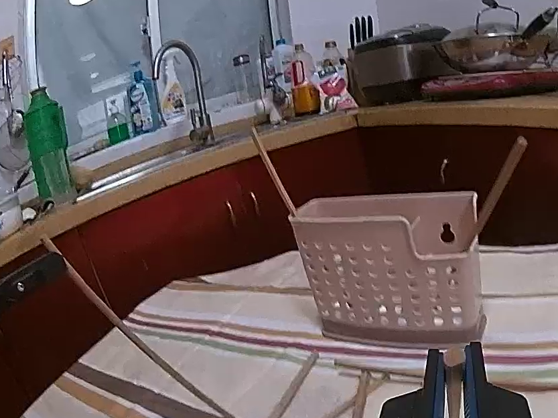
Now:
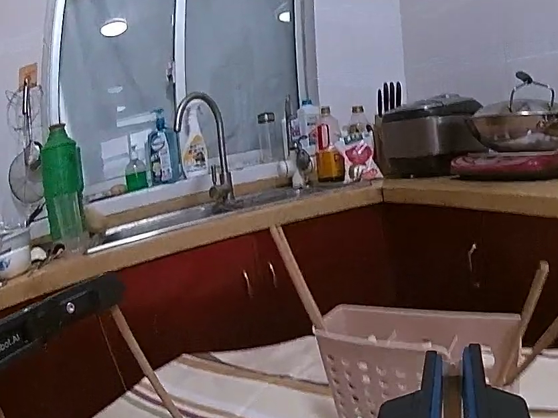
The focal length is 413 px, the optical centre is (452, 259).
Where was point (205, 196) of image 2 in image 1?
[186, 140]
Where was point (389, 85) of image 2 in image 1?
[361, 19]
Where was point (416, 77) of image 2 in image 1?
[387, 13]
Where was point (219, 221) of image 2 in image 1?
[201, 156]
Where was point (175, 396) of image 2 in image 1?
[165, 317]
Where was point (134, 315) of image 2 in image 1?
[124, 255]
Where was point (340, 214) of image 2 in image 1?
[317, 141]
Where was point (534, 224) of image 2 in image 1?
[501, 134]
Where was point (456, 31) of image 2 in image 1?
out of view
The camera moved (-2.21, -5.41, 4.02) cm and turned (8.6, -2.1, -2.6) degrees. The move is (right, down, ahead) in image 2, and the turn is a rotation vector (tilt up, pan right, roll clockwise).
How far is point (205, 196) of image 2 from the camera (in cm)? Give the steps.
Match in image 1: (186, 140)
Lens distortion: too large to triangulate
Depth by eye ≈ 122.2 cm
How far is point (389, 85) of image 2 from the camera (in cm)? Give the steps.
Match in image 1: (361, 19)
Lens distortion: too large to triangulate
Depth by eye ≈ 136.1 cm
